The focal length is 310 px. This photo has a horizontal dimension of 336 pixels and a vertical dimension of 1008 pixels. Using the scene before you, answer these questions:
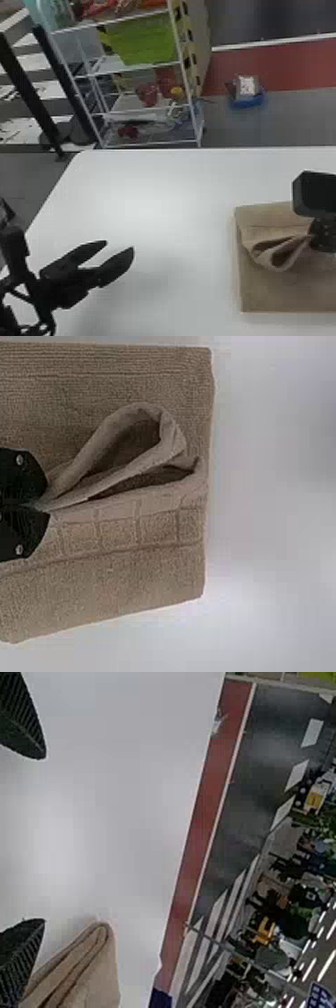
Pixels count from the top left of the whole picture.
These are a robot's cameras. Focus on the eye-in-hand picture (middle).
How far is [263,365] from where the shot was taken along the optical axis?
0.889 ft

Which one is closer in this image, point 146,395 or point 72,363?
point 72,363

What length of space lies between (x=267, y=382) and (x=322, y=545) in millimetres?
206

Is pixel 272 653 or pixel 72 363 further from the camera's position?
pixel 272 653

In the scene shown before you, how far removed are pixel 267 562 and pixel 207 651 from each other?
0.430 feet

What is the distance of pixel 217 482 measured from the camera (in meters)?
0.295

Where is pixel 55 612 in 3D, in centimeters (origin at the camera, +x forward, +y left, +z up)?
(26.1, 9.9, -9.5)

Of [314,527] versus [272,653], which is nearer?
[314,527]

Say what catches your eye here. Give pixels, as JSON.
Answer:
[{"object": "brown towel", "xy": [116, 581]}]

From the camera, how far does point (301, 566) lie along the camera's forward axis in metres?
0.371

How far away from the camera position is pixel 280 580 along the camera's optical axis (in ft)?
1.205

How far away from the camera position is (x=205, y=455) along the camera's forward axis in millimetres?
262

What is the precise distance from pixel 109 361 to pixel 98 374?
1.3 cm

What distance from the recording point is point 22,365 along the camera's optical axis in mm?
210

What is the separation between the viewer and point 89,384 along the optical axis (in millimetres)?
231

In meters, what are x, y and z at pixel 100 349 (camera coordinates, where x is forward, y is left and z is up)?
(0.216, 0.049, 0.112)

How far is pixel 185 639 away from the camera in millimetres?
350

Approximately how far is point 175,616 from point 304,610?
181 millimetres
